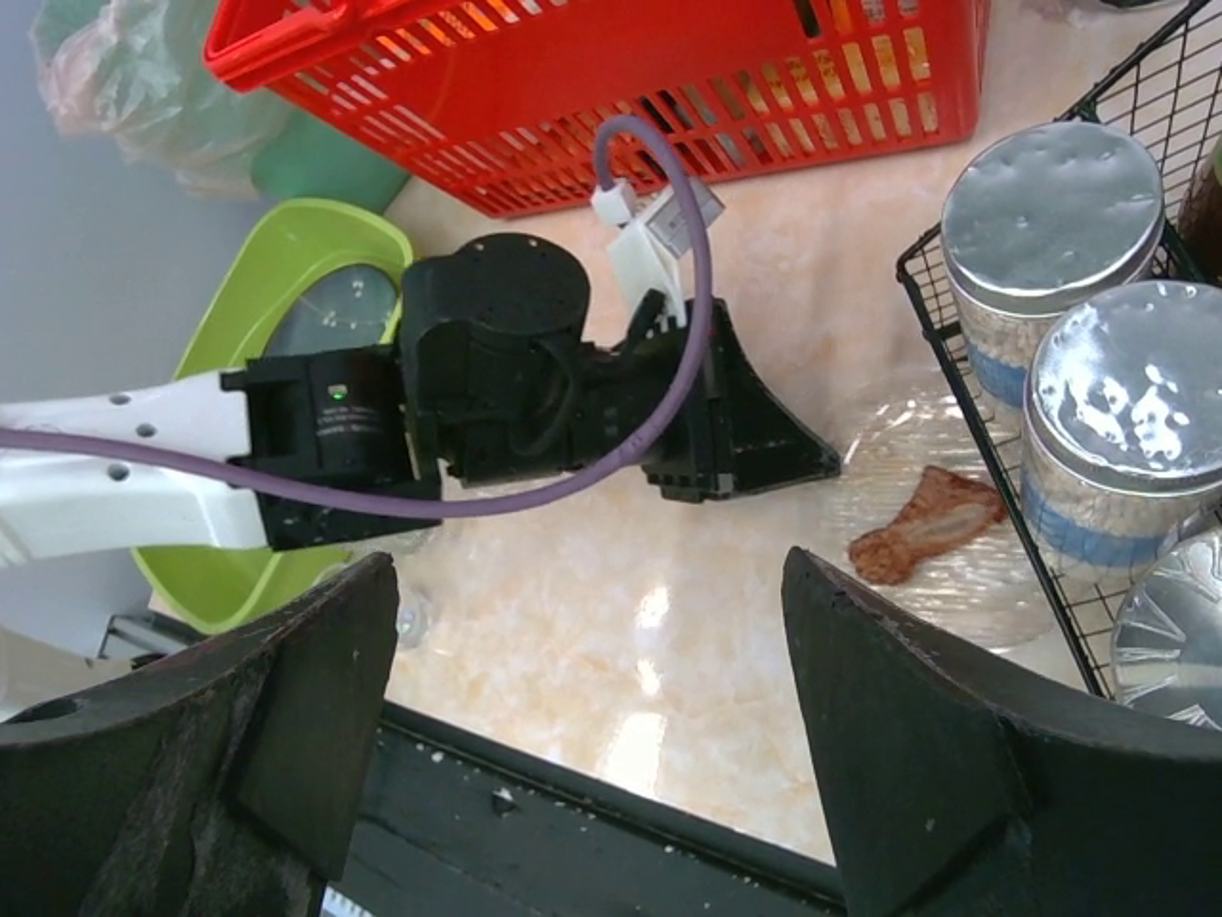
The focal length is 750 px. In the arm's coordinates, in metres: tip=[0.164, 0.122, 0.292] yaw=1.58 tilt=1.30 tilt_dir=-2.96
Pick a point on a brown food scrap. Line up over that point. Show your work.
Brown food scrap: at (951, 507)
Spot straight below the gripper: (898, 681)
Gap right in the image: about 0.040 m
Gap up in the image: about 0.082 m
Image right, in the arm's axes = (cos(yaw), sin(yaw)) = (cos(1.58), sin(1.58)) = (-0.009, 1.000)
Image up, in the arm's axes = (-sin(yaw), cos(yaw)) = (-1.000, -0.009)
Move = gap right * image right + gap up * image up = 0.040 * (-0.009, 1.000) + 0.082 * (-1.000, -0.009) = (-0.082, 0.039) m
Goal = tip + move = (0.164, 0.122) + (-0.082, 0.039) = (0.082, 0.161) m
Distance to move = sqrt((-0.082)^2 + 0.039^2) = 0.091 m
Lined up already (within 0.02 m)? 0.091 >= 0.02, so no
